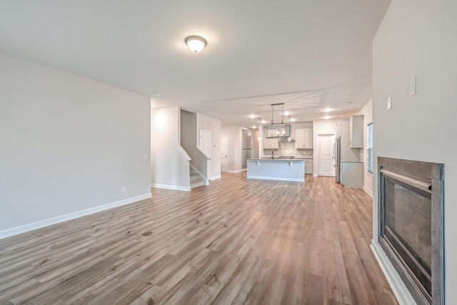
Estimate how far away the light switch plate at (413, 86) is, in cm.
142.5
